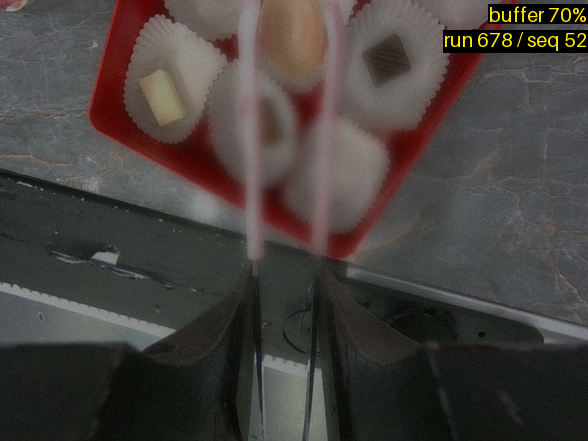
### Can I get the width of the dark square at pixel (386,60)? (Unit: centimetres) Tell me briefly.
Looks like 2.6cm.

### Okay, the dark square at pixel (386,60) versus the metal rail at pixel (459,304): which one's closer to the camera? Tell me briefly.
I'd say the dark square.

